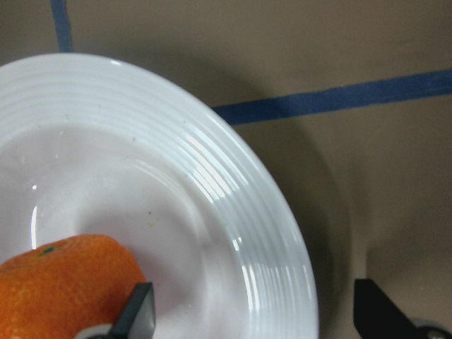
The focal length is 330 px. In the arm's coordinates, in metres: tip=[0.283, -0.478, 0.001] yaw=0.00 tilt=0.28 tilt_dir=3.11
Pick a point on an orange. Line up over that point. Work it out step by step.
Orange: at (69, 285)
Spot straight below the gripper: (251, 287)
Error right in the image ≈ -0.062 m
Error up in the image ≈ 0.017 m
Image right, in the arm's axes = (cos(yaw), sin(yaw)) = (cos(0.00), sin(0.00)) = (1.000, 0.000)
Image up, in the arm's axes = (-sin(yaw), cos(yaw)) = (0.000, 1.000)
Move = error right × image right + error up × image up = -0.062 × (1.000, 0.000) + 0.017 × (0.000, 1.000) = (-0.062, 0.017) m
Goal = tip + move = (0.283, -0.478) + (-0.062, 0.017) = (0.221, -0.461) m
Length of the move = √((-0.062)² + 0.017²) = 0.064 m
Lined up before the move (within 0.02 m)? 0.064 ≥ 0.02, so no
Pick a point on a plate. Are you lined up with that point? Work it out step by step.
Plate: at (111, 152)
Spot straight below the gripper: (251, 287)
Error right in the image ≈ -0.062 m
Error up in the image ≈ 0.068 m
Image right, in the arm's axes = (cos(yaw), sin(yaw)) = (cos(0.00), sin(0.00)) = (1.000, 0.000)
Image up, in the arm's axes = (-sin(yaw), cos(yaw)) = (0.000, 1.000)
Move = error right × image right + error up × image up = -0.062 × (1.000, 0.000) + 0.068 × (0.000, 1.000) = (-0.062, 0.068) m
Goal = tip + move = (0.283, -0.478) + (-0.062, 0.068) = (0.221, -0.410) m
Length of the move = √((-0.062)² + 0.068²) = 0.092 m
Lined up (within 0.02 m)? 0.092 ≥ 0.02, so no
